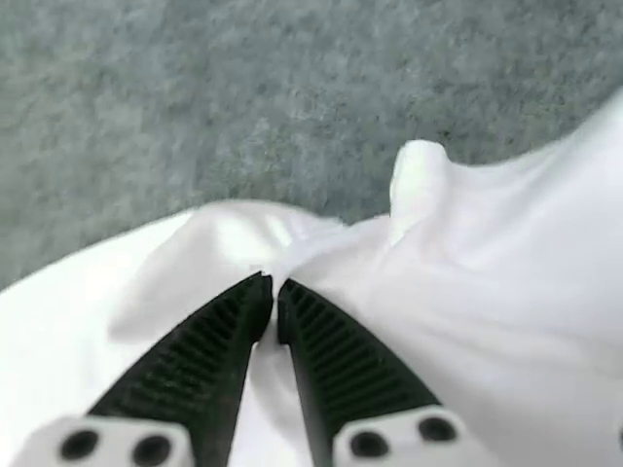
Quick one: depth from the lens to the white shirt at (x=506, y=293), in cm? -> About 15.1 cm.
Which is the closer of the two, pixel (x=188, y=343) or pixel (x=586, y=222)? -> Pixel (x=188, y=343).
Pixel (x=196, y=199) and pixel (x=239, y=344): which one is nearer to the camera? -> Pixel (x=239, y=344).
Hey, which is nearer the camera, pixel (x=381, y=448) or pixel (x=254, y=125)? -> Pixel (x=381, y=448).
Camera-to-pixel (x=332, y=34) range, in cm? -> About 17.2 cm.
